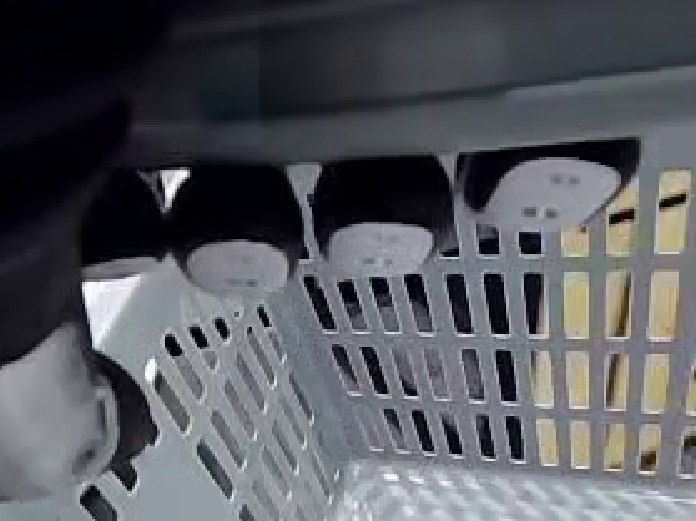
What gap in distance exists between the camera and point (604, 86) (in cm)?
7.3

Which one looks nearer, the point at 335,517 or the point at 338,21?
the point at 338,21

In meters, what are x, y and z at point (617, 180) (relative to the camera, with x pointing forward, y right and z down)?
(0.090, 0.030, -0.009)

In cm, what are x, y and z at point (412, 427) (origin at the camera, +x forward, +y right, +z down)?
(36.7, 3.0, 8.0)

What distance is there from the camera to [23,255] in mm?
61

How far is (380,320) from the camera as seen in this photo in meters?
0.338

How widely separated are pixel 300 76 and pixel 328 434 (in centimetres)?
31.3

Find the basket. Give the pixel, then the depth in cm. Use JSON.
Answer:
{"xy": [560, 372], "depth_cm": 33.5}

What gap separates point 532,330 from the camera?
12.77 inches

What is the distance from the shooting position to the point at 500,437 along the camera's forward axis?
0.361m

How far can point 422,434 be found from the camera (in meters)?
0.380

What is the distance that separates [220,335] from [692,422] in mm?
205

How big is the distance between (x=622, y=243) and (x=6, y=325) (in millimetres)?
257

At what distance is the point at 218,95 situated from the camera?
76mm

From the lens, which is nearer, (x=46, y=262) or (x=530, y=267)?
(x=46, y=262)

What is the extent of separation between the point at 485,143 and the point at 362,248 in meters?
0.027

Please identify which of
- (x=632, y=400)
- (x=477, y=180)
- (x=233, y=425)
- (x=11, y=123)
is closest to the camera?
(x=11, y=123)

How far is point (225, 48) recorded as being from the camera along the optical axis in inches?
2.87
